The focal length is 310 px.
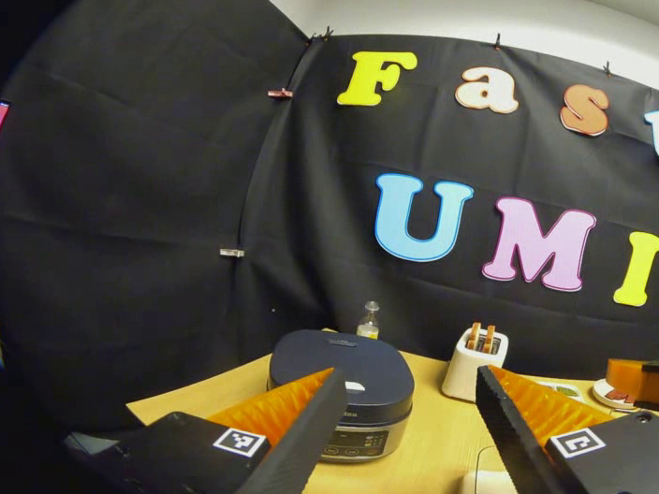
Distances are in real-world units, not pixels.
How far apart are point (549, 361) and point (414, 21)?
5.793 feet

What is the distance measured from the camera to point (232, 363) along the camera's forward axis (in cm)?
114.4

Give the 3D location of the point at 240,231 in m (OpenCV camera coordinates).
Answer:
(-0.360, -0.065, 1.161)

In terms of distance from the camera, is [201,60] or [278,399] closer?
[278,399]

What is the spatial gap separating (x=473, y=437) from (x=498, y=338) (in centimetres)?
33.6

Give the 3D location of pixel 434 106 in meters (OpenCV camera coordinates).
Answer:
(0.364, -0.606, 0.959)

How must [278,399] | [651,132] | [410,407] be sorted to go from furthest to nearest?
[651,132], [410,407], [278,399]

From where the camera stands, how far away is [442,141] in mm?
940

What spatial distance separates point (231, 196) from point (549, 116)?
1.232m

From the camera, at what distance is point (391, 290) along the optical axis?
98.9cm

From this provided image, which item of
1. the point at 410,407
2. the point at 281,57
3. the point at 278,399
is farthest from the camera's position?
the point at 281,57

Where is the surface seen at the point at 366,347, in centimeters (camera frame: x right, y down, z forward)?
(5.8, 20.4, 50.7)

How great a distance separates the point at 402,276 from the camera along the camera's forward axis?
0.978 metres

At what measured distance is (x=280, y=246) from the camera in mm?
1157

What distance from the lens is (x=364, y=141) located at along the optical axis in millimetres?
1057

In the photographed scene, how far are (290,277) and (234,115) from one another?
2.397 ft

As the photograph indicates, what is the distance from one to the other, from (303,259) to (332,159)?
1.439ft

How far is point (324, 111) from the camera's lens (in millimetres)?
1122

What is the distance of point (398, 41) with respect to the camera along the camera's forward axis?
40.12 inches

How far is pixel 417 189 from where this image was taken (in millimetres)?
969

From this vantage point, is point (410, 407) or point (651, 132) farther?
point (651, 132)

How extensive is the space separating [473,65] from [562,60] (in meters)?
0.402
